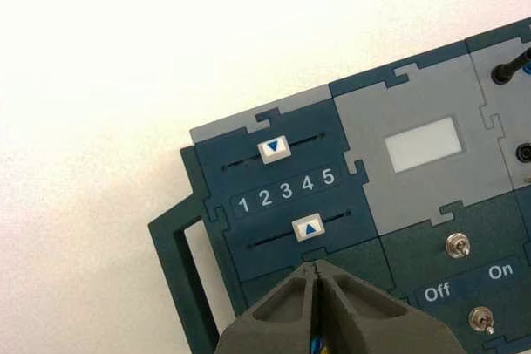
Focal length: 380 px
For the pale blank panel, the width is 1.0 inches.
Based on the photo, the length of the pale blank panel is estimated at 1.9 inches.
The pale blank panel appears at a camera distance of 10.3 inches.
